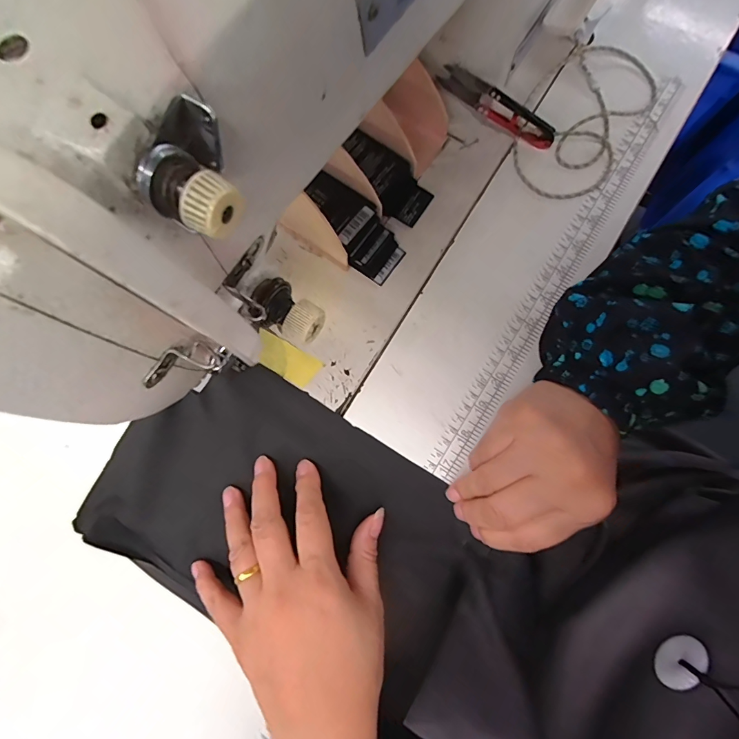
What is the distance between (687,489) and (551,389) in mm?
261

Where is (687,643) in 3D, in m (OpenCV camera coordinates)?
(0.193, 0.166, 0.242)

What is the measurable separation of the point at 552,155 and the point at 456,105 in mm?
89

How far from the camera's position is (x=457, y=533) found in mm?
280

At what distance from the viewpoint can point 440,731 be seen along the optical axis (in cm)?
36.4

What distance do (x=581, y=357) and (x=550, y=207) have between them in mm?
142

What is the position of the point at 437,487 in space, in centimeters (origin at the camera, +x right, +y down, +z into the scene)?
(4.9, 8.5, 28.9)

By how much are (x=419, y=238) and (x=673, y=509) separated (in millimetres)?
350

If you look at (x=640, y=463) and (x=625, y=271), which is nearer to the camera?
(x=625, y=271)

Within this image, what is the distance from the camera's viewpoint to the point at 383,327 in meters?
0.31

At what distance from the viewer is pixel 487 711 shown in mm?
349

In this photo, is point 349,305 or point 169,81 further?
point 349,305

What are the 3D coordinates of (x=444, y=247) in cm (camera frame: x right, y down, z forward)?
(6.2, -10.0, 32.6)

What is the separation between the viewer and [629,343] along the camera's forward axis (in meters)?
0.24

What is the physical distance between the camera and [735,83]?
0.44 meters

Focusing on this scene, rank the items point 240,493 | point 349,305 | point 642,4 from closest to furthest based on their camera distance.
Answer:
point 240,493
point 349,305
point 642,4

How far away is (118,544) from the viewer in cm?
28.1

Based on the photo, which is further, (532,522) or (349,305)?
(349,305)

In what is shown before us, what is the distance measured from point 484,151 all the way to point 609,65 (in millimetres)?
138

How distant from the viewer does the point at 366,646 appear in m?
0.23

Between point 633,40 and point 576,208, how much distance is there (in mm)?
460

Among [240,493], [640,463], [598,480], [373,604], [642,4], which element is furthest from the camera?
[642,4]

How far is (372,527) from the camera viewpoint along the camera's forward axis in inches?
10.74
